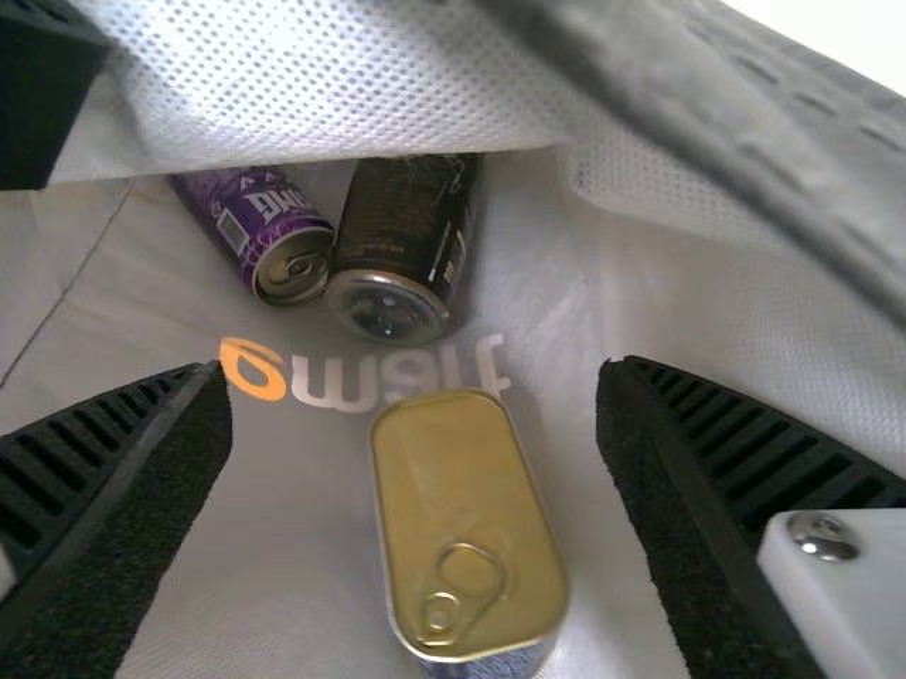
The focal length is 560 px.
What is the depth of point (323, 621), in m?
0.228
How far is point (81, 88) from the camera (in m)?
0.069
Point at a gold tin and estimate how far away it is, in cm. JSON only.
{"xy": [450, 495], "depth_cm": 20.1}
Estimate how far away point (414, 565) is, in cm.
18.7
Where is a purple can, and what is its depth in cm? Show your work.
Pixel: (255, 212)
Endpoints: (231, 246), (300, 194)
Span in the image = √((300 - 231)² + (246 - 194)²) = 86 px
True span ≈ 4.3 cm
Distance = focal length × true span / span in the image = 560 × 4.3 / 86 = 28.0 cm
